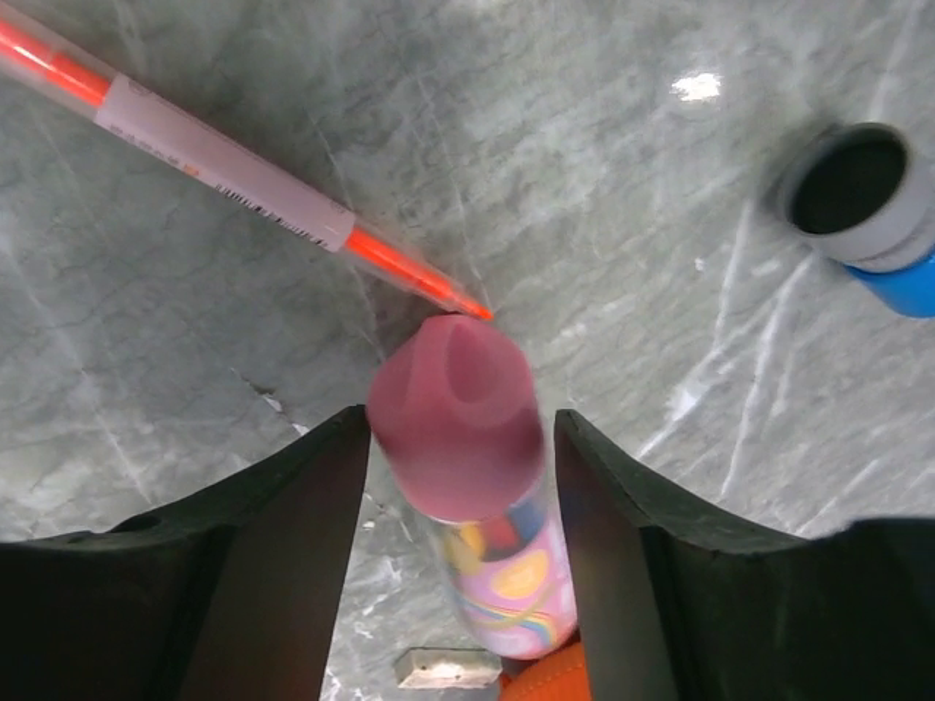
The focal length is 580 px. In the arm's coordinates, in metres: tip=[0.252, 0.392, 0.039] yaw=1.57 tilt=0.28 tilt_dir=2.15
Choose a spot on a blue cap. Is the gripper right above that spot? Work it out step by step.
Blue cap: at (907, 291)
Where the gripper would land: (457, 418)
Gap right in the image ≈ 0.121 m
Gap up in the image ≈ 0.023 m
Image right, in the arm's axes = (cos(yaw), sin(yaw)) = (cos(1.57), sin(1.57)) = (0.001, 1.000)
Image up, in the arm's axes = (-sin(yaw), cos(yaw)) = (-1.000, 0.001)
Move = gap right * image right + gap up * image up = 0.121 * (0.001, 1.000) + 0.023 * (-1.000, 0.001) = (-0.023, 0.121) m
Goal = tip + move = (0.252, 0.392) + (-0.023, 0.121) = (0.229, 0.513) m
Length of the move = sqrt((-0.023)^2 + 0.121^2) = 0.123 m
Lined up (within 0.02 m)? 0.123 >= 0.02, so no
